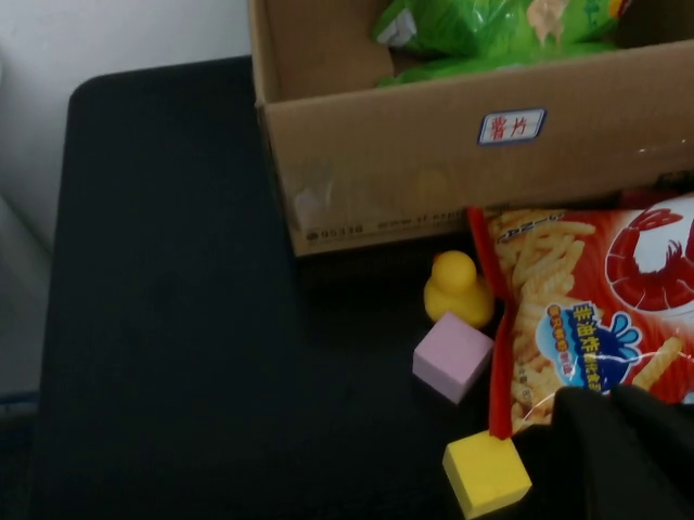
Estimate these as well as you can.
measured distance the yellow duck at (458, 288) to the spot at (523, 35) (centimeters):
20.8
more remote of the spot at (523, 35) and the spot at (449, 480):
spot at (523, 35)
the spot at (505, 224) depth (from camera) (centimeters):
44.2
